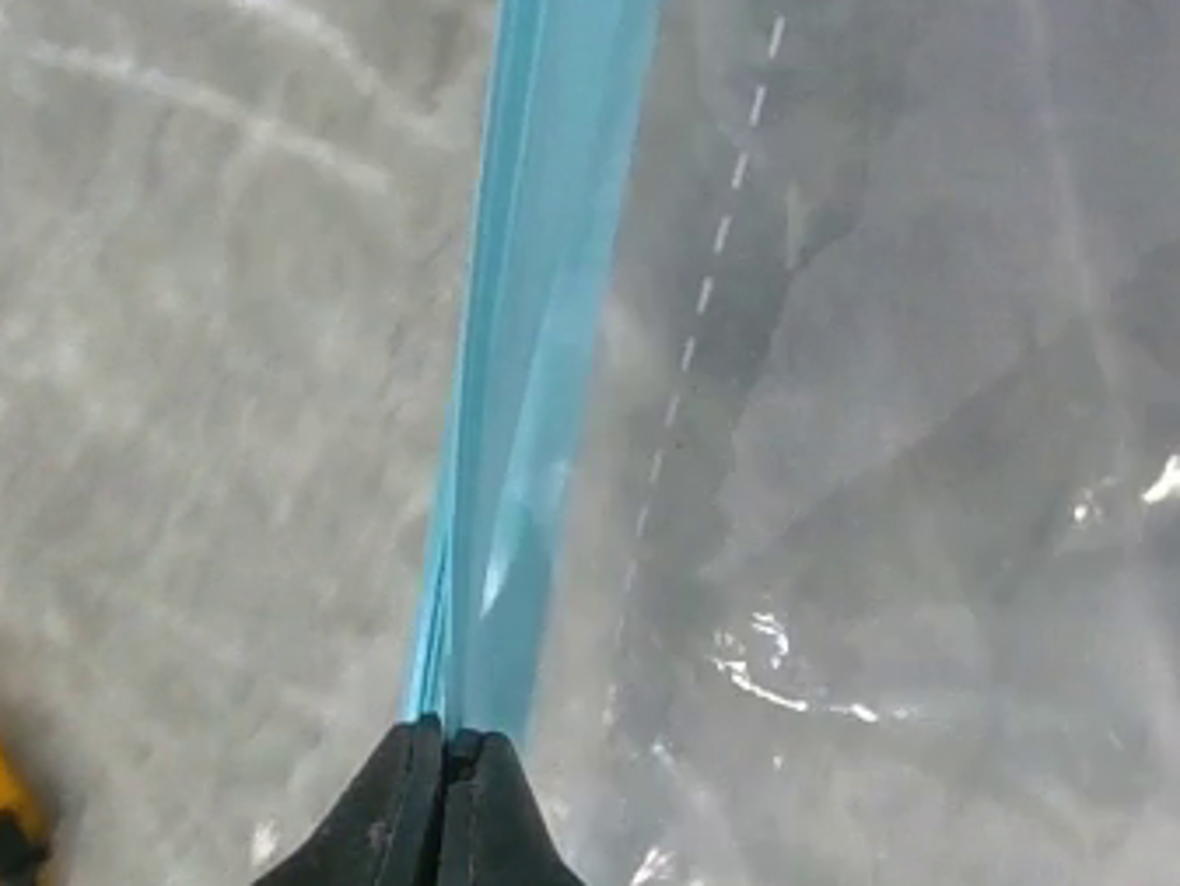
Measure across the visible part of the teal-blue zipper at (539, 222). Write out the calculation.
Actual size: about 1.8 cm
Endpoints: (472, 211), (614, 235)
Size in the image = sqrt((614 - 472)^2 + (235 - 211)^2) = 144 px
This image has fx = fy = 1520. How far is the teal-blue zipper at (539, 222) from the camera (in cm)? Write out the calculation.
Depth = focal length * actual size / size in the image = 1520 * 1.8 / 144 = 19.0 cm
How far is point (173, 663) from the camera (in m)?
0.231
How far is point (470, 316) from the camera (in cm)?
19.4
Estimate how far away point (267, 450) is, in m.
0.215
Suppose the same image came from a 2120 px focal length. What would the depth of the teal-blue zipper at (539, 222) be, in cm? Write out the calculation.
Depth = focal length * actual size / size in the image = 2120 * 1.8 / 144 = 26.5 cm
